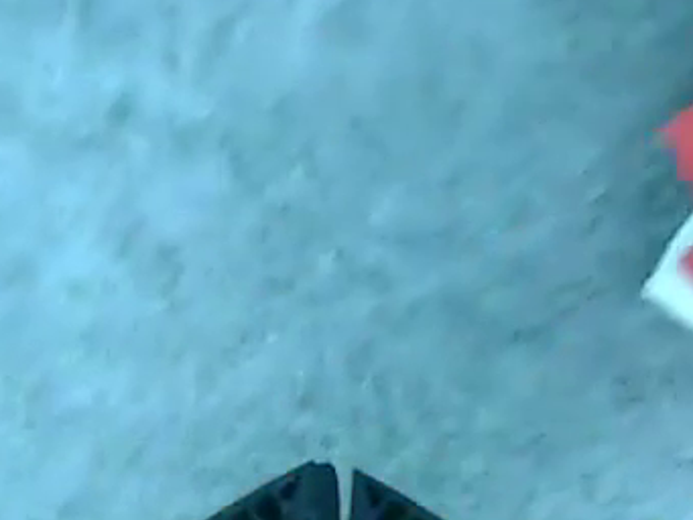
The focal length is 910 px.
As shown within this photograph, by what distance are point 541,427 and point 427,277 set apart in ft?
0.163

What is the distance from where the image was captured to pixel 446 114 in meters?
0.209

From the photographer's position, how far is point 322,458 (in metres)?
0.234

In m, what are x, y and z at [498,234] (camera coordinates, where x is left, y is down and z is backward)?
(-0.036, -0.006, -0.216)

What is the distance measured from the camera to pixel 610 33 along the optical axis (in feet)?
0.663

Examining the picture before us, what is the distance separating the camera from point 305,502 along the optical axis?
4.89 inches

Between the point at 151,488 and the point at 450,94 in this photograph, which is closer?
the point at 450,94

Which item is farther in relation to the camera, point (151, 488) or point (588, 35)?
point (151, 488)

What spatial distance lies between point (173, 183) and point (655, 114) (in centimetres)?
11.1

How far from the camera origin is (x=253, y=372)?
0.750 ft

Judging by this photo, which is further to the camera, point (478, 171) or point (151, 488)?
point (151, 488)

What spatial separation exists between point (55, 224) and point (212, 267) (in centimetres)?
3.7

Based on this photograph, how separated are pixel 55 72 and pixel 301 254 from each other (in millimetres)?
67

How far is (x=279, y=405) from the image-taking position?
0.757 feet

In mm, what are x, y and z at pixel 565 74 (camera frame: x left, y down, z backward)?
(-49, -41, -205)

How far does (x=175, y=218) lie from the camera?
219mm

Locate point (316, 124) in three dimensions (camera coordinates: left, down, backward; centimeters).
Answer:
(0.7, -3.0, -21.1)

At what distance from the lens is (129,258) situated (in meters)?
0.222

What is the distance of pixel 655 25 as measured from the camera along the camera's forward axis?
0.660 feet

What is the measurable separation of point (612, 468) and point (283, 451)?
0.086 metres

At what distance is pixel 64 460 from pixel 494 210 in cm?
12.8
